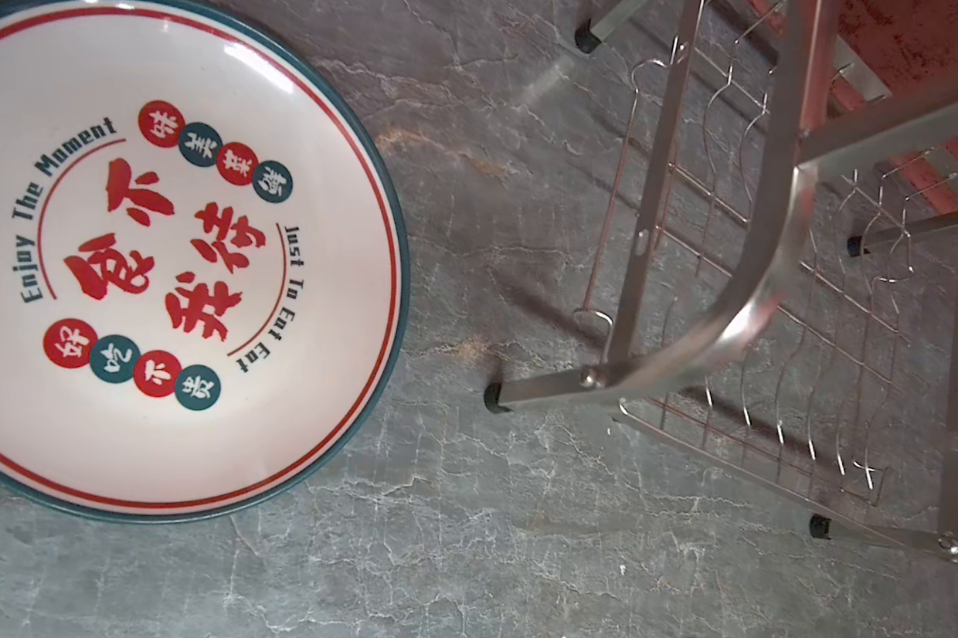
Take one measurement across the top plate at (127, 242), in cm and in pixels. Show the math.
Physical span ≈ 19.2 cm
Edge pixels: (5, 484), (244, 23)
Span in the image = √((244 - 5)² + (484 - 23)²) = 519 px
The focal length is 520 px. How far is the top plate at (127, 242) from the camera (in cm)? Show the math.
Depth = focal length · physical span / span in the image = 520 · 19.2 / 519 = 19.2 cm
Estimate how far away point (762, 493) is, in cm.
38.4
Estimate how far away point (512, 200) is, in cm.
30.6
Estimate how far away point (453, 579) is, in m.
0.276
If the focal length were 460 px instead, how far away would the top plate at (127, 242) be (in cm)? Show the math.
Depth = focal length · physical span / span in the image = 460 · 19.2 / 519 = 17.0 cm
